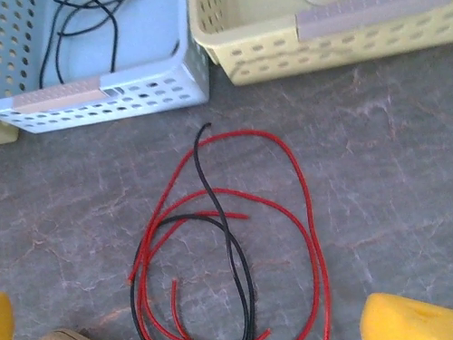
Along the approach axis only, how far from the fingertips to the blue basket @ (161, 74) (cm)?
16.7 centimetres.
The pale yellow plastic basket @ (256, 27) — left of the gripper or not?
No.
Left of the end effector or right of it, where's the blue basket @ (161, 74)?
Left.
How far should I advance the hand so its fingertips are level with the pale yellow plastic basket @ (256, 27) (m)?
0.162 metres.
